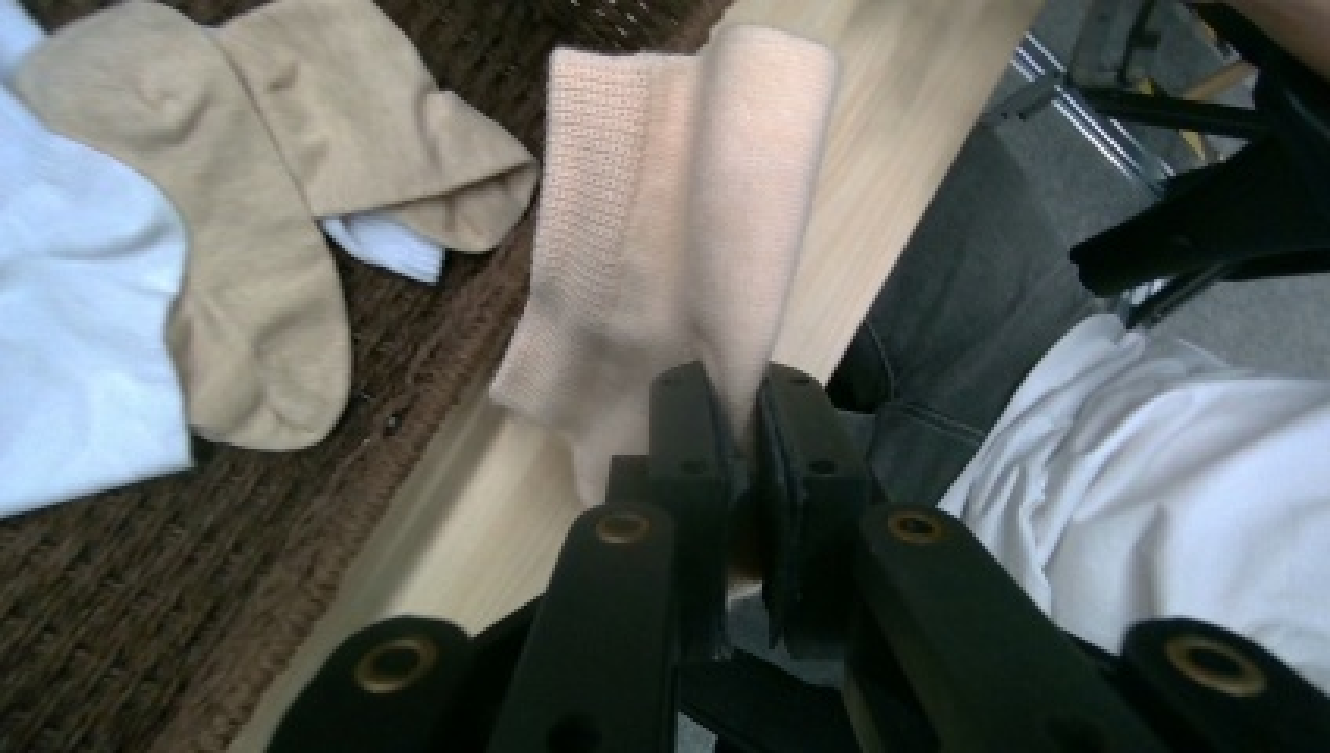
Along the viewing direction, how far away is the beige sock near (685,133)? Tell me briefly.
Answer:
About 9.2 cm.
how far away is the beige sock near (685,133) from the tan garment near (384,142)
Tell me briefly.
Answer:
Estimated: 21.0 cm.
Planning a pinch grasp on the white sock near (374,240): how wide is it? Tell me briefly.
Answer:
Roughly 2.0 cm.
Sanity check: how long is the white sock near (374,240) really? Tell me briefly.
Answer:
Somewhere around 4.6 cm.
